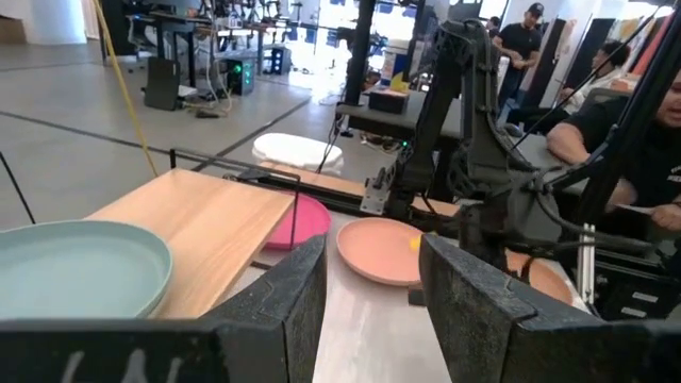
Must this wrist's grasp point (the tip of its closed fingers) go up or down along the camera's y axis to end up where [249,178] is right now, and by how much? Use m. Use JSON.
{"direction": "up", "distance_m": 0.059}

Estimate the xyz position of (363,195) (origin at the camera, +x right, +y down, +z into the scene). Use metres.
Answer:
(0.048, 0.001, 0.832)

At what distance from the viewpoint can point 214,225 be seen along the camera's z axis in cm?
41.0

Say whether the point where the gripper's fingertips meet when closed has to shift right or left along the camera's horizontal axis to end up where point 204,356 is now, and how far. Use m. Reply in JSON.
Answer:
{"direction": "left", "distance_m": 0.024}

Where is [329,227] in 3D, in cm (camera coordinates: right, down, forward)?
(-2.7, 6.2, 67.1)

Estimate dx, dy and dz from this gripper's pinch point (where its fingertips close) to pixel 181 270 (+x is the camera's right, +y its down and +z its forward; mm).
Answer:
(-169, 55, 226)

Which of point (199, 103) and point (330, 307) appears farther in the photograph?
point (199, 103)

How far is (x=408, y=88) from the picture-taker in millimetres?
1164

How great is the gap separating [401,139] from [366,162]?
2044 mm

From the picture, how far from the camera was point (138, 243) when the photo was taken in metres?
0.32

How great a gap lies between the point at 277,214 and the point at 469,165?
10.13 inches

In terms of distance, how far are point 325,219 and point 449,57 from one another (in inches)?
14.53

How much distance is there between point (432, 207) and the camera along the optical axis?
30.99 inches

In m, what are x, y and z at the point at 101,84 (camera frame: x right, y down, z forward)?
(-2.815, -1.286, 3.970)

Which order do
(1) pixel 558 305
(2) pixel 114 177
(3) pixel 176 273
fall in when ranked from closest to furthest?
1. (1) pixel 558 305
2. (3) pixel 176 273
3. (2) pixel 114 177

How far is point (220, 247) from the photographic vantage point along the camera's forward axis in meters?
0.38

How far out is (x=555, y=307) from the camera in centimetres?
6.1

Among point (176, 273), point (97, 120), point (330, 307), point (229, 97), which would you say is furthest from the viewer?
point (229, 97)

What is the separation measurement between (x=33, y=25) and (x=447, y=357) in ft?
20.78

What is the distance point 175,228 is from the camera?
0.39m

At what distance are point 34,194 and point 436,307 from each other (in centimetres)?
260.9

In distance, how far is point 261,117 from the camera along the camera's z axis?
3812 millimetres

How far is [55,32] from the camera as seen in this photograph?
15.119ft

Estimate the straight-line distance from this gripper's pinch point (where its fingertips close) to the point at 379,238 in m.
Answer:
0.58

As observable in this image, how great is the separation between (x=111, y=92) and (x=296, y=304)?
4.70 metres

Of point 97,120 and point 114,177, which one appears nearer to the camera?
point 114,177
